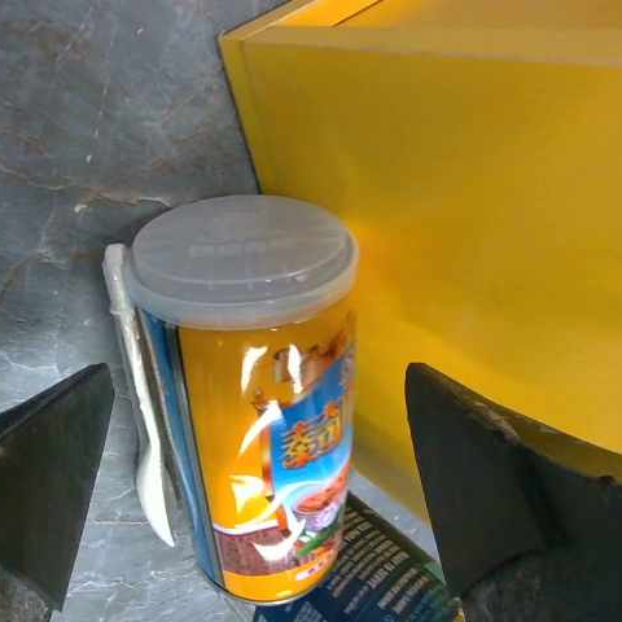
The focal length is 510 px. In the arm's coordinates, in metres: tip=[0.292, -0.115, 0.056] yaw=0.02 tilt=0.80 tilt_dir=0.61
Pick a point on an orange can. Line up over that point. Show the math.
Orange can: at (275, 441)
Spot straight below the gripper: (254, 375)
Offset right in the image: about -0.001 m
Offset up in the image: about -0.017 m
Image right, in the arm's axes = (cos(yaw), sin(yaw)) = (cos(0.02), sin(0.02)) = (1.000, 0.020)
Image up, in the arm's axes = (-sin(yaw), cos(yaw)) = (-0.020, 1.000)
Move = offset right * image right + offset up * image up = -0.001 * (1.000, 0.020) + (-0.017) * (-0.020, 1.000) = (-0.001, -0.017) m
Goal = tip + move = (0.292, -0.115) + (-0.001, -0.017) = (0.291, -0.132) m
Distance to move = sqrt((-0.001)^2 + (-0.017)^2) = 0.017 m
Already lined up (within 0.02 m)? 0.017 < 0.02, so yes
